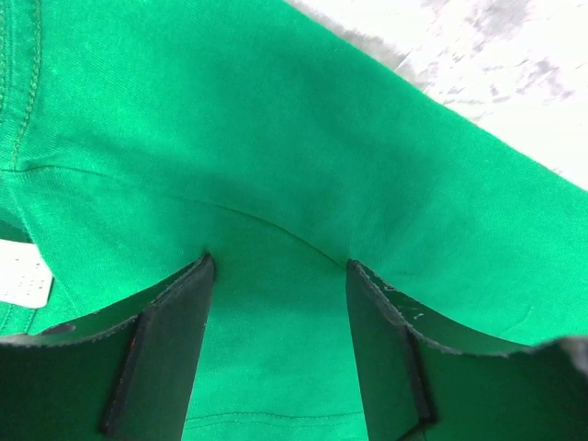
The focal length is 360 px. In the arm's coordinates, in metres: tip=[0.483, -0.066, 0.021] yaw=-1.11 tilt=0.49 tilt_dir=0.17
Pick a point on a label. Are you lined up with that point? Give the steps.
Label: pixel (25, 275)
Spot straight below the gripper: (277, 260)
Gap right in the picture ~ -0.097 m
Gap up in the picture ~ 0.003 m
Picture right, in the arm's axes = (cos(yaw), sin(yaw)) = (cos(-1.11), sin(-1.11)) = (0.445, -0.896)
Picture up, in the arm's axes = (-sin(yaw), cos(yaw)) = (0.896, 0.445)
Move = gap right * picture right + gap up * picture up = -0.097 * (0.445, -0.896) + 0.003 * (0.896, 0.445) = (-0.040, 0.088) m
Target = tip + move = (0.483, -0.066) + (-0.040, 0.088) = (0.443, 0.022) m
Length of the move = sqrt((-0.040)**2 + 0.088**2) = 0.097 m
Lined up (within 0.02 m)? 0.097 >= 0.02, so no
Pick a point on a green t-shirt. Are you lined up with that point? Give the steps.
Green t-shirt: pixel (175, 130)
Spot straight below the gripper: (277, 260)
Gap right in the picture ~ -0.035 m
Gap up in the picture ~ 0.055 m
Picture right, in the arm's axes = (cos(yaw), sin(yaw)) = (cos(-1.11), sin(-1.11)) = (0.445, -0.896)
Picture up, in the arm's axes = (-sin(yaw), cos(yaw)) = (0.896, 0.445)
Move = gap right * picture right + gap up * picture up = -0.035 * (0.445, -0.896) + 0.055 * (0.896, 0.445) = (0.034, 0.056) m
Target = tip + move = (0.483, -0.066) + (0.034, 0.056) = (0.517, -0.010) m
Length of the move = sqrt(0.034**2 + 0.056**2) = 0.066 m
Lined up (within 0.02 m)? 0.066 >= 0.02, so no
